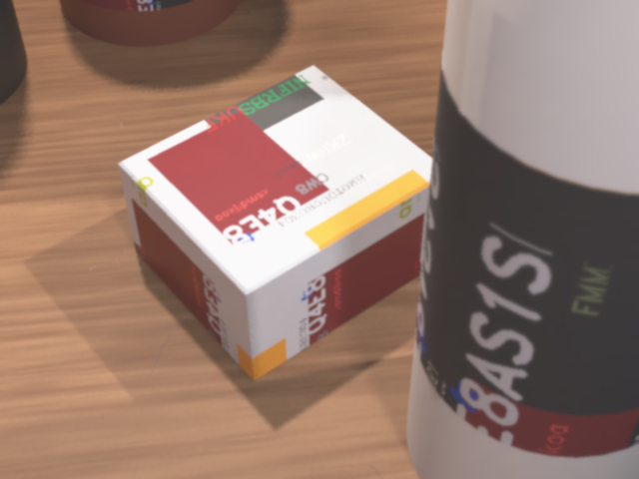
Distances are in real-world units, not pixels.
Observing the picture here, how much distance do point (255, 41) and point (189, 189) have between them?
4.58 inches

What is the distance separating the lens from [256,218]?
0.265 meters

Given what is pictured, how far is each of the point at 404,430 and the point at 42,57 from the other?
190mm

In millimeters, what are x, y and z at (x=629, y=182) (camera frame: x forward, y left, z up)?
(158, -46, 8)

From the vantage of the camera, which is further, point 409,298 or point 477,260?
point 409,298

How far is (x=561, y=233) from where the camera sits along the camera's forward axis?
6.66 inches

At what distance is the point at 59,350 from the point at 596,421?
0.145 metres

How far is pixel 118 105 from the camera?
1.149ft

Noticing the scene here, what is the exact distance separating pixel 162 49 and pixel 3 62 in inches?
2.15

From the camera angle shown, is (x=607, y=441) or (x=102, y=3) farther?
(x=102, y=3)

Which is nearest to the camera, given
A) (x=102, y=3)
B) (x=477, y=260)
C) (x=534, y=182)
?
(x=534, y=182)

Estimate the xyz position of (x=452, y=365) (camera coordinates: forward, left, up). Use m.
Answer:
(0.213, -0.027, -0.025)

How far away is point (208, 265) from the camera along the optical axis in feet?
0.856

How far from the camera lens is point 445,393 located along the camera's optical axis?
0.726ft

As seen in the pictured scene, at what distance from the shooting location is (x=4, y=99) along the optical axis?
1.152ft

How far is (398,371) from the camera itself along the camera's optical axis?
0.911 feet

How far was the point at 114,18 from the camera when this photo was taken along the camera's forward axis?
0.364 metres
